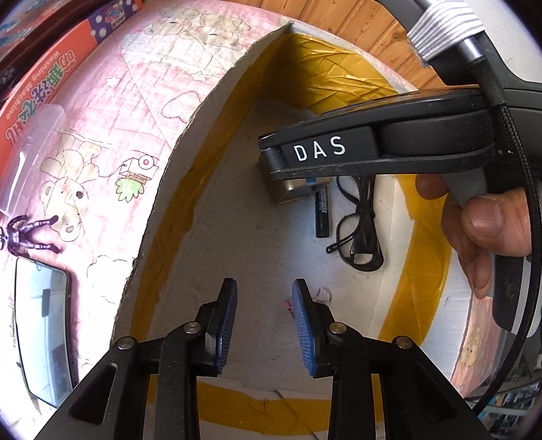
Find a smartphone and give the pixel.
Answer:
(42, 331)

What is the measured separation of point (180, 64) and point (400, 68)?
19.77 inches

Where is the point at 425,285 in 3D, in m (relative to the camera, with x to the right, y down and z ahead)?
(0.151, 0.062, 0.174)

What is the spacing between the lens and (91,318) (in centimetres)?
13.9

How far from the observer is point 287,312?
0.640 feet

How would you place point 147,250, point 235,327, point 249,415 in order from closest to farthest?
point 147,250 < point 249,415 < point 235,327

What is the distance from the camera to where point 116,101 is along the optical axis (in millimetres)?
192

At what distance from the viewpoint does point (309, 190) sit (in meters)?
0.20

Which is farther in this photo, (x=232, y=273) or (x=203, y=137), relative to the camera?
(x=232, y=273)

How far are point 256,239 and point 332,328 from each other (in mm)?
134

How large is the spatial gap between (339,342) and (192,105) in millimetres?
256

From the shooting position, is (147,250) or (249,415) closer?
(147,250)

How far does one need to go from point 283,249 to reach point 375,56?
20.42 inches

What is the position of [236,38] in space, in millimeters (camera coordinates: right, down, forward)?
(-51, -292, 270)

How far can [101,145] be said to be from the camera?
0.18m

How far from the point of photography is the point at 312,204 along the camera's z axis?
0.747ft

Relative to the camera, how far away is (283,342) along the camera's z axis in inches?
7.35

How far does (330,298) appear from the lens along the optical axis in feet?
0.69
